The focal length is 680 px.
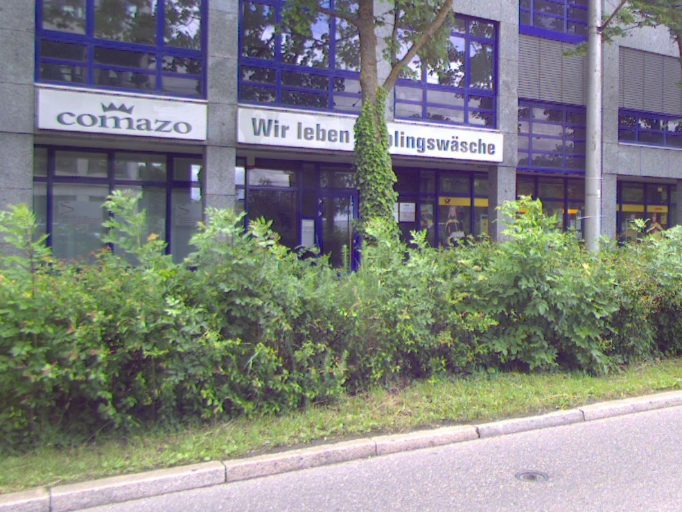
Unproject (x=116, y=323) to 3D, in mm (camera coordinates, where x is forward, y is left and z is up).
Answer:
(4724, 1435, -415)

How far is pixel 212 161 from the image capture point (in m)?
14.9

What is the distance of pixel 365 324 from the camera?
19.2ft

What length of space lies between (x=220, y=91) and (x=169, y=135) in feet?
4.55

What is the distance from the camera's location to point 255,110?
49.1ft

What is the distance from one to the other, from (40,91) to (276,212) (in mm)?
6391

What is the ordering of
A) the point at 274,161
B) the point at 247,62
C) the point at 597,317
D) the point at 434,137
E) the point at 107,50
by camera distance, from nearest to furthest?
1. the point at 597,317
2. the point at 107,50
3. the point at 247,62
4. the point at 434,137
5. the point at 274,161

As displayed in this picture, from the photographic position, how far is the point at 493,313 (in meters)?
6.43

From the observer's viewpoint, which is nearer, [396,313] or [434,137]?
[396,313]

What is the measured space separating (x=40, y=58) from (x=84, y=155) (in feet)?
11.1

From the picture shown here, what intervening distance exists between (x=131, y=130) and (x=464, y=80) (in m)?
8.23

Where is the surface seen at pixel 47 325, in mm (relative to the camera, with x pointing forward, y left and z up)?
(4815, 1888, -428)

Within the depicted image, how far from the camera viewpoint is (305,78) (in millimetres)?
15619

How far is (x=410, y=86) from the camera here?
16718 mm

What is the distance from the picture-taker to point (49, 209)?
16359mm

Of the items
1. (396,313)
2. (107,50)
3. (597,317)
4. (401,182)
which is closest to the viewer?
(396,313)

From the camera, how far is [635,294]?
673 centimetres

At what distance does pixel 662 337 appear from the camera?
747cm

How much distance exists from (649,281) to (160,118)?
1045 centimetres

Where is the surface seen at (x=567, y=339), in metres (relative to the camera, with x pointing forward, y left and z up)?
(6.44, -2.21, -0.78)

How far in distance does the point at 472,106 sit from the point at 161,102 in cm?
774

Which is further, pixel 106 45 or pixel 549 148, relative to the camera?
pixel 549 148
